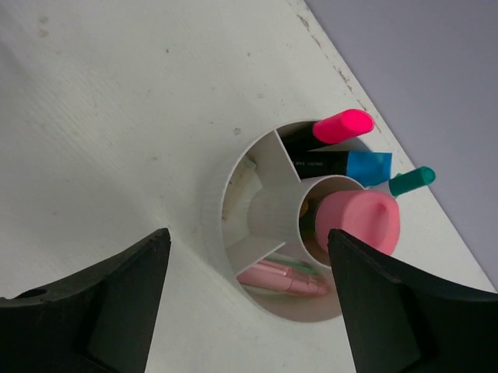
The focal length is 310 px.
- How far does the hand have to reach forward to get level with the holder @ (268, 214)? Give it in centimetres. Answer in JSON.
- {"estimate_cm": 5.4}
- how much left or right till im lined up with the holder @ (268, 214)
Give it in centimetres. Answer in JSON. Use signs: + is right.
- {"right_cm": 1.4}
